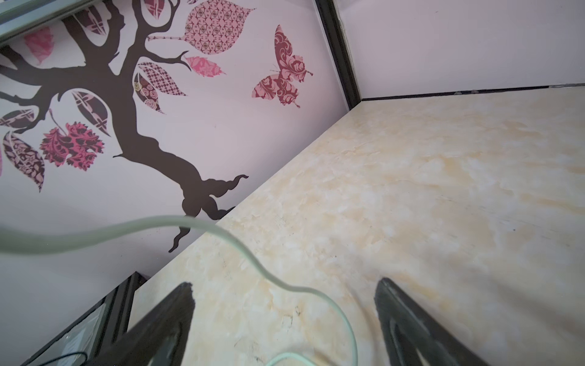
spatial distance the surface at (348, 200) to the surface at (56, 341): 619 mm
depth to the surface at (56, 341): 406 mm
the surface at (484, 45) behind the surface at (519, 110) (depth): 67 mm
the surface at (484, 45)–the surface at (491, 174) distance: 266 mm
